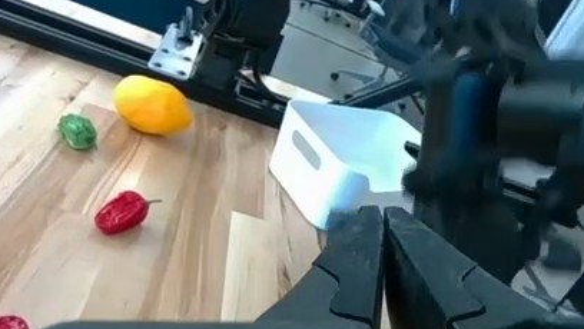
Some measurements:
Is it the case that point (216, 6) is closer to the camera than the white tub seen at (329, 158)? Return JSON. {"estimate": false}
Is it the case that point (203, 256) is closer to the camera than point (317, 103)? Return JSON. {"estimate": true}
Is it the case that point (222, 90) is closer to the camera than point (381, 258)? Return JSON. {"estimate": false}
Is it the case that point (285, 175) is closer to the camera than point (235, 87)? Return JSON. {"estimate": true}
